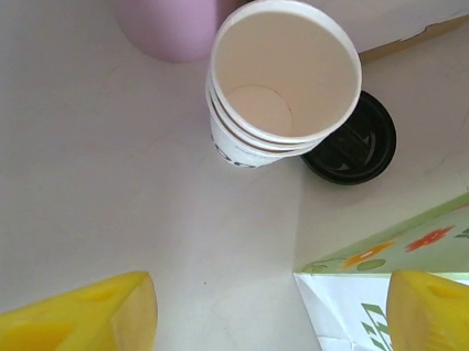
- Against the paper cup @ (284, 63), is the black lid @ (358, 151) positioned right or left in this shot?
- right
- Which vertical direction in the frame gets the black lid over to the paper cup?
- up
